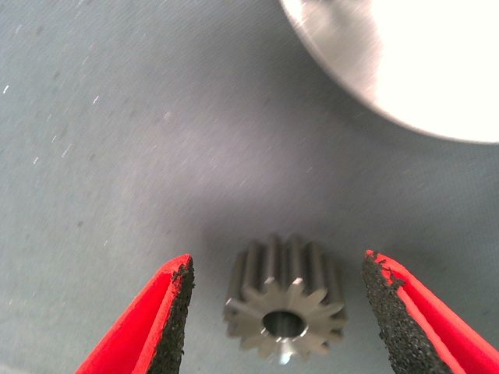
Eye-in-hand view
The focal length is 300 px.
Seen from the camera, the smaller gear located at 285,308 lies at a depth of 9.6 centimetres.
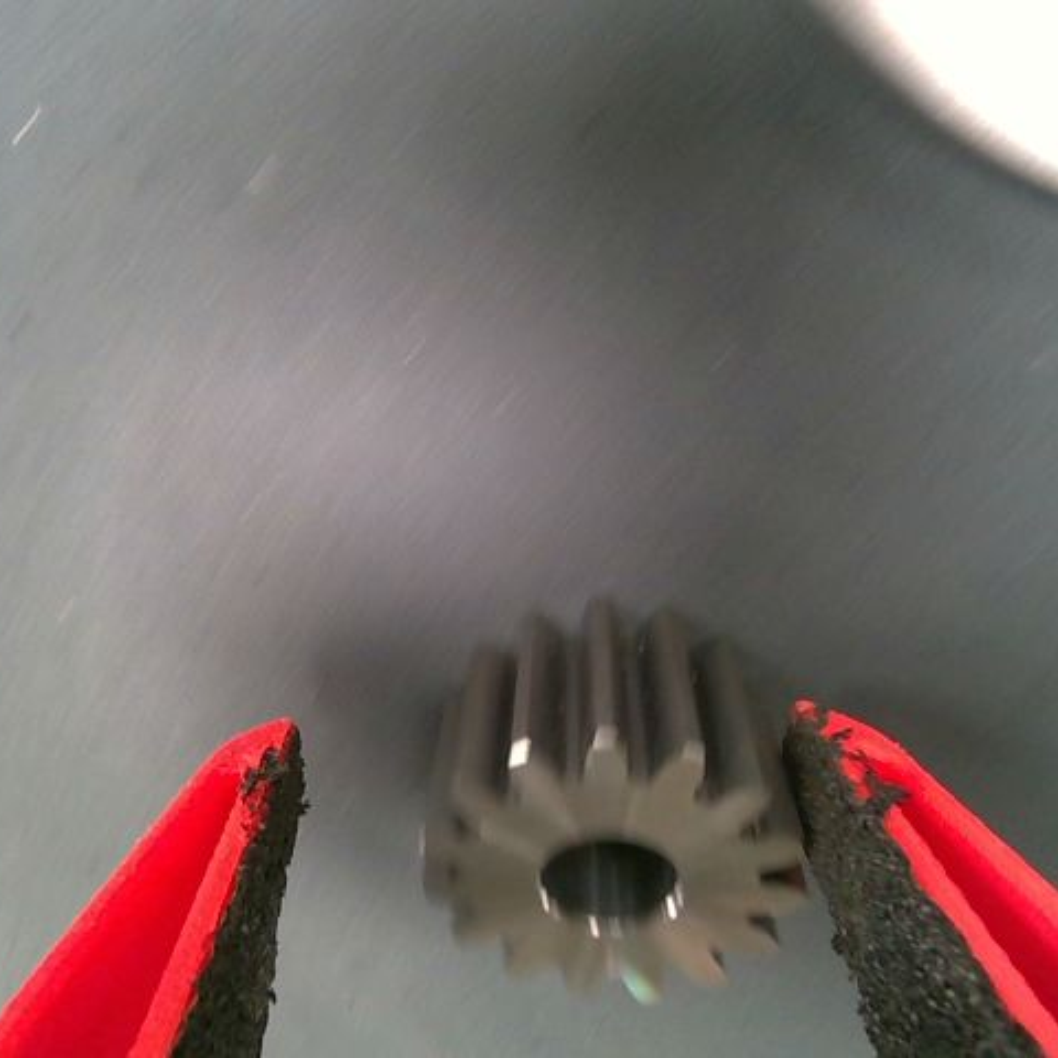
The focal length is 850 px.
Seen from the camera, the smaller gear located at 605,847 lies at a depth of 9.3 centimetres.
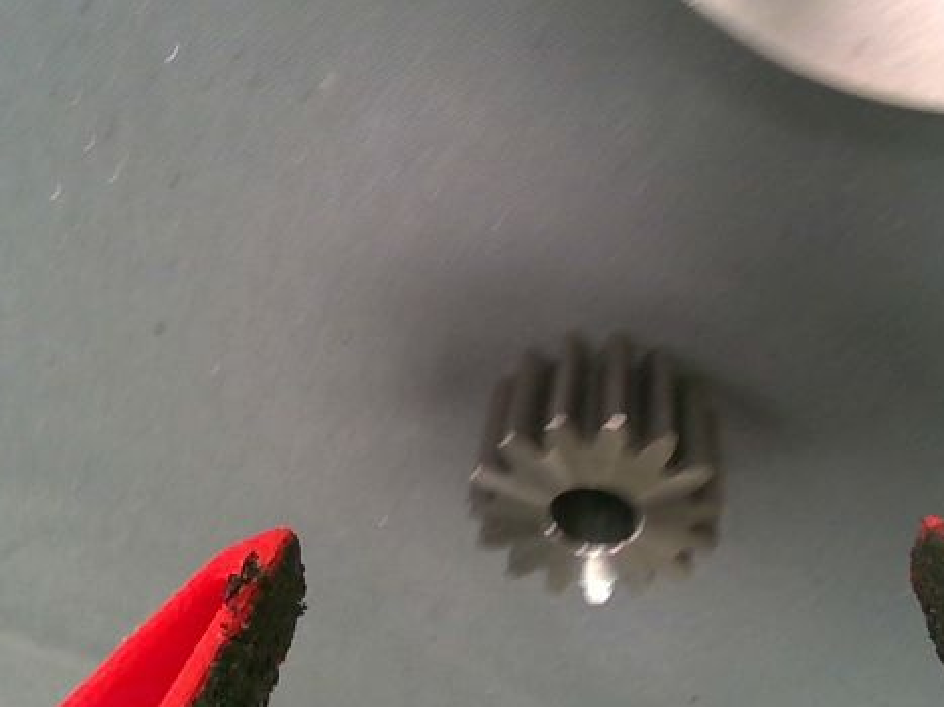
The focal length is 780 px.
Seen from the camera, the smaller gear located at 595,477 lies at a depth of 12.1 centimetres.
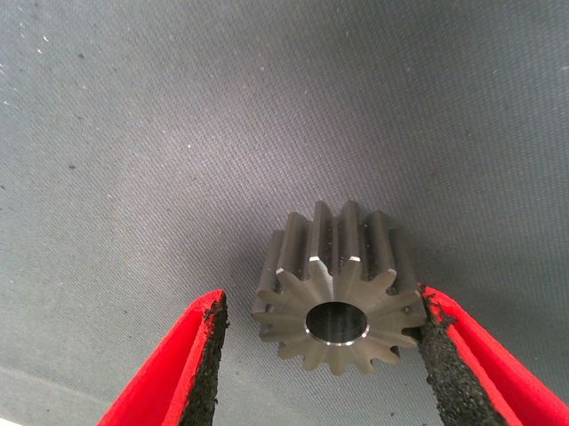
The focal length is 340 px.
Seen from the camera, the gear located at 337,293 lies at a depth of 7.5 centimetres.
